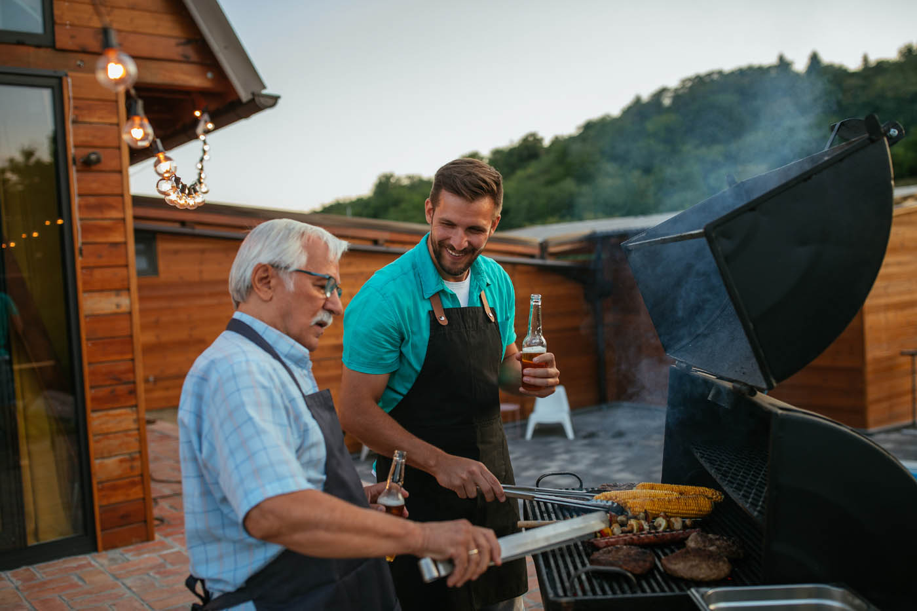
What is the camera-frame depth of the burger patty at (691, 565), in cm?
177.8
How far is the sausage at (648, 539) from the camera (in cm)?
205.5
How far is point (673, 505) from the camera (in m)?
2.188
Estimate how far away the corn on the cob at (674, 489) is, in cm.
230.9
